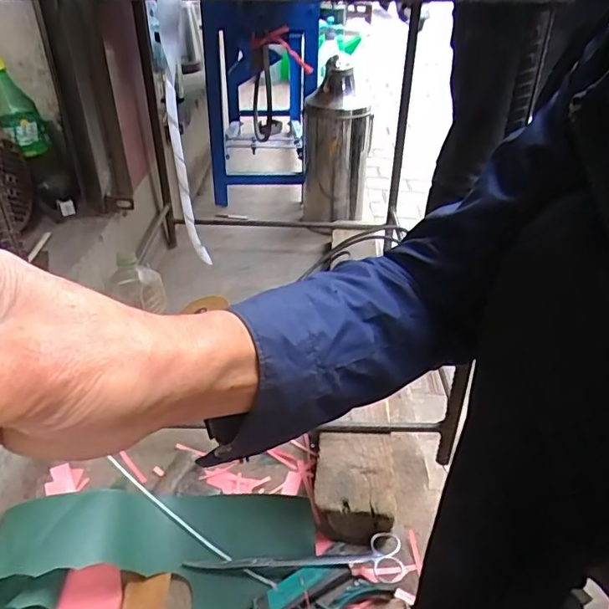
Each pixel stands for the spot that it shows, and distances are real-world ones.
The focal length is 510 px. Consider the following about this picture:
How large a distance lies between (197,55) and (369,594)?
5.722 ft

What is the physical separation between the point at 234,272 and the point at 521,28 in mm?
710

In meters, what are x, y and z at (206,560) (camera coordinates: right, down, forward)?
(-0.114, 0.299, 0.596)

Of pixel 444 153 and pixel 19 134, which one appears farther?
pixel 444 153

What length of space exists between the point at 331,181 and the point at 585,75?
3.332 feet

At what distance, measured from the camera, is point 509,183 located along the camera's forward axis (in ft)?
0.996

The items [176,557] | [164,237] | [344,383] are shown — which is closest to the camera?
[344,383]

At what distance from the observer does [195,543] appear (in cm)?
60.2

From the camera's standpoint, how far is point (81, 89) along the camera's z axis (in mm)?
952

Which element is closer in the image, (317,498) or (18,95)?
(317,498)

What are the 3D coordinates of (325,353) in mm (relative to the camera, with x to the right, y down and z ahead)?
(12, 28, 288)

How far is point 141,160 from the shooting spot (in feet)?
4.315

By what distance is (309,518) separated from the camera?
620 millimetres

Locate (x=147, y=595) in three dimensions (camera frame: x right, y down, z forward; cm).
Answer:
(-17.3, 32.0, 56.4)

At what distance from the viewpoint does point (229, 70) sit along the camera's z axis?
5.413ft

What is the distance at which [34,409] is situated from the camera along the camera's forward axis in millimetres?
158

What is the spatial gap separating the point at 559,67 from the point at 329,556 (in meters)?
0.548

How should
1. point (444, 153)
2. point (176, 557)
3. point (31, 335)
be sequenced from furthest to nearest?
point (444, 153)
point (176, 557)
point (31, 335)

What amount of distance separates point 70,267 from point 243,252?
0.469 m

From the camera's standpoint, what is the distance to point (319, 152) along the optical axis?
125.5 centimetres

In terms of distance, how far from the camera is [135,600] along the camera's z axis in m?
0.555

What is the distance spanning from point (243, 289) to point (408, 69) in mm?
545

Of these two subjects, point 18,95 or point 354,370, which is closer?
point 354,370
